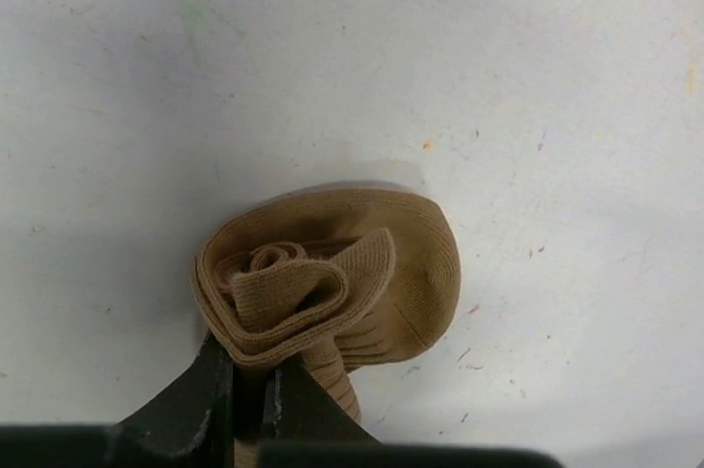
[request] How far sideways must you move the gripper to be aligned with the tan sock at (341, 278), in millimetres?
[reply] 21 mm to the right, roughly.
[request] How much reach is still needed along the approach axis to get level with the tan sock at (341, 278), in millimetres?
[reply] About 5 mm, forward only.
